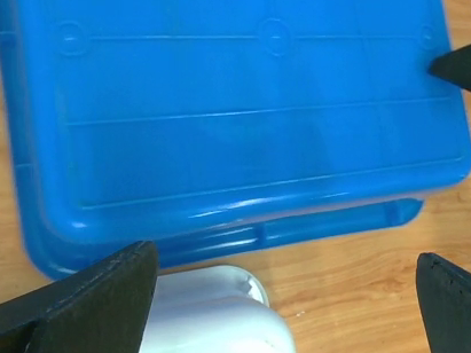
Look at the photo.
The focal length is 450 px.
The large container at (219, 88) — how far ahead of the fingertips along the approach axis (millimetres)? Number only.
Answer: 175
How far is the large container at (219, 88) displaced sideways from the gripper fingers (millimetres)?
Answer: left: 49
